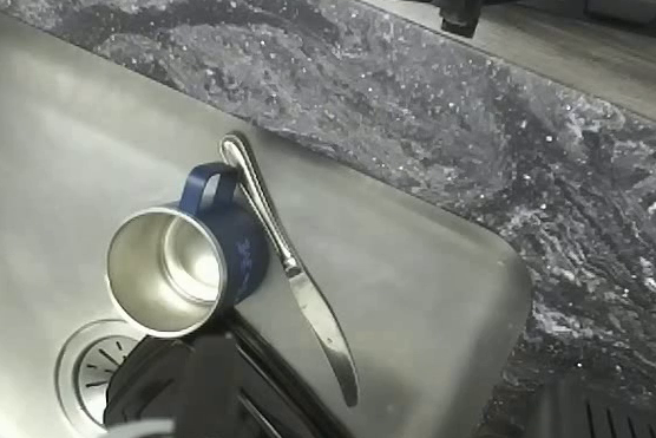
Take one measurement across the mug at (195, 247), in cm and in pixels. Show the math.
Actual size ≈ 11.8 cm
Edges: (114, 301), (250, 212)
Size in the image = √((250 - 114)² + (301 - 212)²) = 163 px
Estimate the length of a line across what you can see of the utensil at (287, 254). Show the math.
Actual size ≈ 22.0 cm
Edges: (227, 133), (357, 393)
Size in the image = √((357 - 227)² + (393 - 133)²) = 291 px
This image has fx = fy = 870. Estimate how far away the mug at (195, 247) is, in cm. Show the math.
Distance from the camera = focal length × actual size / size in the image = 870 × 11.8 / 163 = 63.0 cm
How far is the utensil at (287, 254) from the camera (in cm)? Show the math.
Distance from the camera = focal length × actual size / size in the image = 870 × 22.0 / 291 = 65.8 cm
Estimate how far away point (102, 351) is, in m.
0.720
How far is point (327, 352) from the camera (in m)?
0.663
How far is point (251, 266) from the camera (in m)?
0.645
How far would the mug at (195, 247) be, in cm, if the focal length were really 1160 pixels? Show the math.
Distance from the camera = focal length × actual size / size in the image = 1160 × 11.8 / 163 = 84.0 cm
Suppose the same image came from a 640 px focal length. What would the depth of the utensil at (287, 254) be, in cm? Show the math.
Distance from the camera = focal length × actual size / size in the image = 640 × 22.0 / 291 = 48.4 cm
